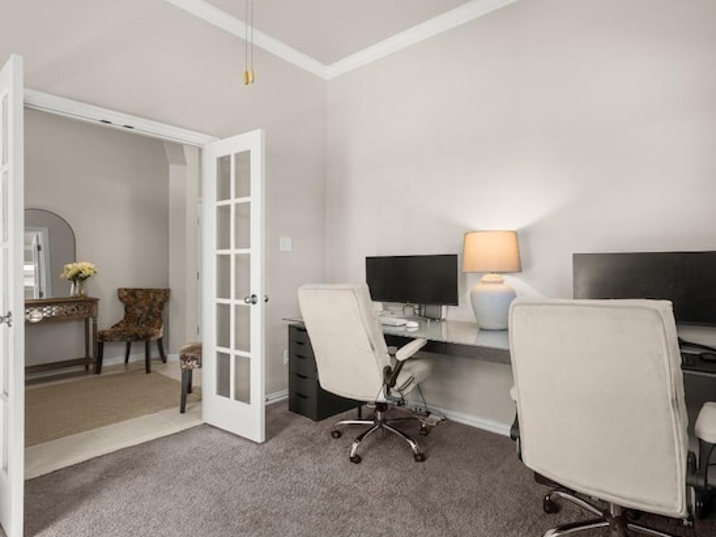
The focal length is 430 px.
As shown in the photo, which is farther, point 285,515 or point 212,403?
point 212,403

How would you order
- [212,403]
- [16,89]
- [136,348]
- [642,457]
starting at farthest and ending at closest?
[136,348] > [212,403] > [16,89] > [642,457]

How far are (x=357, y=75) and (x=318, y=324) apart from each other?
237cm

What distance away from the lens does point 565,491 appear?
192cm

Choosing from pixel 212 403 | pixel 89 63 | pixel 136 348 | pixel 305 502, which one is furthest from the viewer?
pixel 136 348

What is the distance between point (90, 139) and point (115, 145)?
0.25 metres

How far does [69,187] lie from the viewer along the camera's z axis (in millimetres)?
4709

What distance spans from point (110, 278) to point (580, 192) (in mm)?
4866

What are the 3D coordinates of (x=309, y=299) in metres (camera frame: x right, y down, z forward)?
(-0.28, 0.18, 2.46)

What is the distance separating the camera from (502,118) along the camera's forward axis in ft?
9.39

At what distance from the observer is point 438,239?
3188 mm

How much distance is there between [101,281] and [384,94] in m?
3.76

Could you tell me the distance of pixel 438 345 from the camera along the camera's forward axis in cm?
254

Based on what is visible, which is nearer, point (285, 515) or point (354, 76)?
point (285, 515)

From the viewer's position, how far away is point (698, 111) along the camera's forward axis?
2.15 meters

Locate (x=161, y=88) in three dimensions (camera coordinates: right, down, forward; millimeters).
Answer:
(-1288, -1183, 2832)

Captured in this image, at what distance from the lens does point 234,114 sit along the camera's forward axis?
10.7 ft

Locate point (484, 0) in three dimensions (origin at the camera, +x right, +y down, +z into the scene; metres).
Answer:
(0.86, -1.82, 2.88)

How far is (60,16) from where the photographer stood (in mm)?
2386

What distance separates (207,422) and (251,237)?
1.39 m

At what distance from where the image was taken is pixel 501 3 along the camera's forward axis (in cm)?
284

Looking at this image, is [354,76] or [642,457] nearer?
[642,457]

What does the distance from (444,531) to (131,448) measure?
195 centimetres
